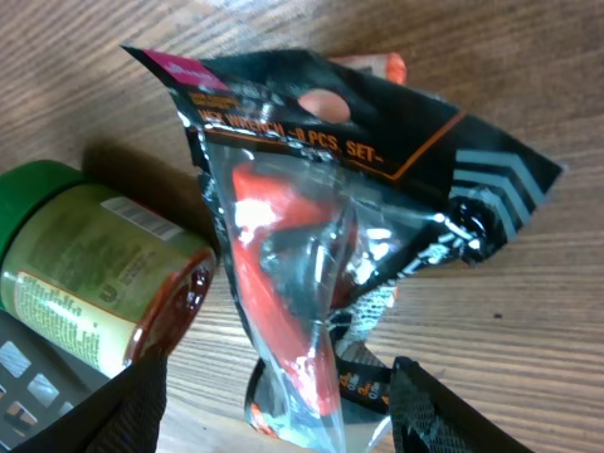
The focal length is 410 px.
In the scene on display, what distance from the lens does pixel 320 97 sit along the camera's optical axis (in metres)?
0.075

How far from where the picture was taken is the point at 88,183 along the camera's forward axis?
0.528ft

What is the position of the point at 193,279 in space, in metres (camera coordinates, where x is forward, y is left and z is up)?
(0.161, 0.044, -0.021)

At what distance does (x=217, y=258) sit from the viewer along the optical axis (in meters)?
0.188

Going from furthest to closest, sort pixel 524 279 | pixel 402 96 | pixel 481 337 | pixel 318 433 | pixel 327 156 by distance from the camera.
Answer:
1. pixel 481 337
2. pixel 524 279
3. pixel 318 433
4. pixel 327 156
5. pixel 402 96

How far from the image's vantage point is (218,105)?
9.0 cm

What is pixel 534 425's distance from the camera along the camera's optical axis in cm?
17.4

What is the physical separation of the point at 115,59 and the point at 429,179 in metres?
0.124

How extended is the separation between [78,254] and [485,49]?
5.45 inches

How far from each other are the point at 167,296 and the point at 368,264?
0.273ft

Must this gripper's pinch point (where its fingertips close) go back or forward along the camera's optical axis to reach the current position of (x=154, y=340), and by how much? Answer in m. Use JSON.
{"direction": "forward", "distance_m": 0.054}

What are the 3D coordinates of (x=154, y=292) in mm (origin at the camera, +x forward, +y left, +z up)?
(138, 51, -23)

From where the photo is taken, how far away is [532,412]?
0.557 feet

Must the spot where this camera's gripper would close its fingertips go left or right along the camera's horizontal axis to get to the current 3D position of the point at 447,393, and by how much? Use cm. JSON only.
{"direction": "right", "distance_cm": 3.3}

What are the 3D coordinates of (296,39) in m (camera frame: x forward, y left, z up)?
(0.114, 0.002, 0.052)

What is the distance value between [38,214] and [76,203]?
0.013 meters

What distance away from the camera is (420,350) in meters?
0.173

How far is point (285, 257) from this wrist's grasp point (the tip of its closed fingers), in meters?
0.028

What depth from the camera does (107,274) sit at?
0.137 meters

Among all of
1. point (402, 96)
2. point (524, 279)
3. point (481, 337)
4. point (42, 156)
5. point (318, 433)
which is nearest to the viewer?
point (402, 96)

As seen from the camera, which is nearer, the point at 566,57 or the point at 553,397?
the point at 566,57

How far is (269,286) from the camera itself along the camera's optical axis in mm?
97

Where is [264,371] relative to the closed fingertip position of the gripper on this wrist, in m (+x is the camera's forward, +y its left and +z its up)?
(0.041, 0.006, -0.014)

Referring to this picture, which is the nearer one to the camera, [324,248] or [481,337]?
[324,248]

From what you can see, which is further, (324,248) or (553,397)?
(553,397)

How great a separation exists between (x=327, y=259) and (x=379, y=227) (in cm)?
1.3

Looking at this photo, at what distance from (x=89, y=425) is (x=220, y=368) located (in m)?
0.212
